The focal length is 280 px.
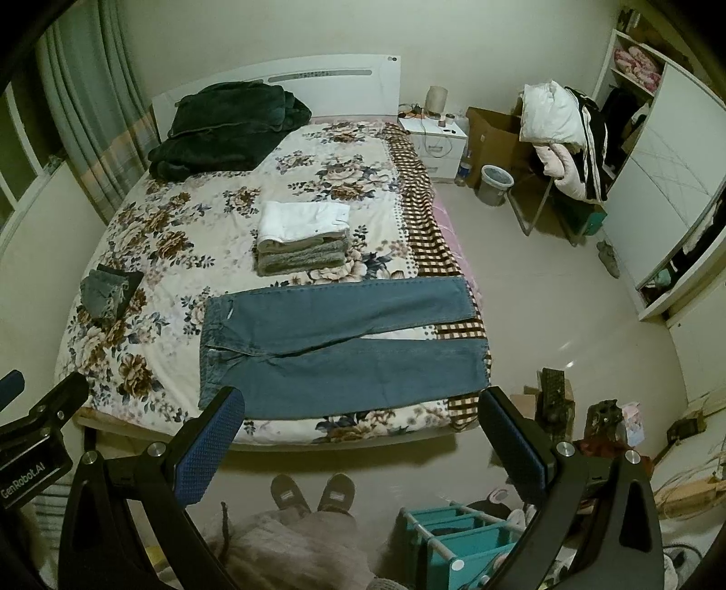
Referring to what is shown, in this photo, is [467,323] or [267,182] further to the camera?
[267,182]

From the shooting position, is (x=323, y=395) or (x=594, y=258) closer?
(x=323, y=395)

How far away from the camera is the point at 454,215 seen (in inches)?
74.62

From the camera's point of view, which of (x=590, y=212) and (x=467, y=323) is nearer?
(x=467, y=323)

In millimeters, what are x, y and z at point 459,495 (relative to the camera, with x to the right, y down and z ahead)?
(440, 876, 1007)

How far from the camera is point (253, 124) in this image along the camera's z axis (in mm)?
1236

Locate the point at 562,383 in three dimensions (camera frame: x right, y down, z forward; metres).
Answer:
(0.955, 0.364, 1.041)

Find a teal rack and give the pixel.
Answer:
(458, 531)

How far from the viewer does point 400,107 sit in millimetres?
1707

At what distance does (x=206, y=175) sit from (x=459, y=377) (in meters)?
1.574

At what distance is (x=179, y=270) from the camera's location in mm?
911

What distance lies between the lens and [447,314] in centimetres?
87.3

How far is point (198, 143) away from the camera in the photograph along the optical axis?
112.8 centimetres

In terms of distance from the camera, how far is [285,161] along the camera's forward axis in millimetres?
1303

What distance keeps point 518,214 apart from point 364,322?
72.75 inches

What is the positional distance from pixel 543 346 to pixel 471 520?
3.602ft

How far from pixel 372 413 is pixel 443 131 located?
74.45 inches

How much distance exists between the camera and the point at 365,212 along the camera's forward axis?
109.4 centimetres
